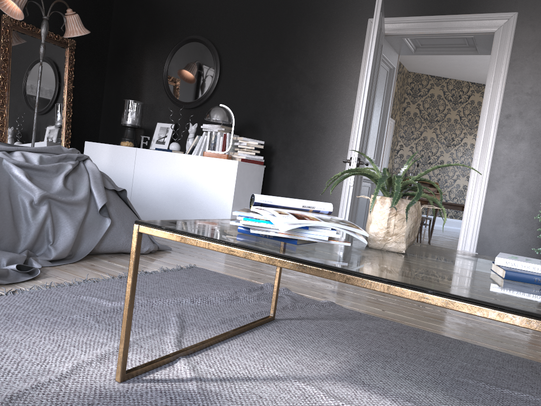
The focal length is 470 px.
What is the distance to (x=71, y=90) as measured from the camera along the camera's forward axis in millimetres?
6261

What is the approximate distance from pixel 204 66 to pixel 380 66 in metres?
2.24

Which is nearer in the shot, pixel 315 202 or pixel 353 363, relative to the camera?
pixel 315 202

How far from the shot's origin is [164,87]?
620 centimetres

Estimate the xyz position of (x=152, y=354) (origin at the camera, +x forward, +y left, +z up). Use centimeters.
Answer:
(187, 47, -57)

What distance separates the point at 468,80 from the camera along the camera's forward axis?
39.3 ft

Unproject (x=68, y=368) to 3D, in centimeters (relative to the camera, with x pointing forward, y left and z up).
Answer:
(163, 70, -54)

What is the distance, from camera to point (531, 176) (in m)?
4.15

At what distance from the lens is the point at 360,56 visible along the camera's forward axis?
4.92 meters

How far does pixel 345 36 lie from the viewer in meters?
5.00

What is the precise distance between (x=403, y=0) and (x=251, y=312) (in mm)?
3699

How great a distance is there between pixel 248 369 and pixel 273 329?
1.77ft

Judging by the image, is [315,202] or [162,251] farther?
[162,251]

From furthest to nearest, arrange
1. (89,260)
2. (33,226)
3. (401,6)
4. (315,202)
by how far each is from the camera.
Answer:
(401,6) > (89,260) > (33,226) > (315,202)

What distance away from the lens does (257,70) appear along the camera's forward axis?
18.2 ft

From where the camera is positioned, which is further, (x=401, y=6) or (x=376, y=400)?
(x=401, y=6)

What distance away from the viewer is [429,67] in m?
11.3

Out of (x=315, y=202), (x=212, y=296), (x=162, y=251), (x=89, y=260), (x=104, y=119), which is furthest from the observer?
(x=104, y=119)

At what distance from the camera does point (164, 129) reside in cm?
620

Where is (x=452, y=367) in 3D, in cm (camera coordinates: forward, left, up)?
(221, -86, -73)

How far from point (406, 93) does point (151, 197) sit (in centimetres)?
863

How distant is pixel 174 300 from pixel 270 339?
0.64 metres

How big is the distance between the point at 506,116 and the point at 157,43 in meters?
4.44
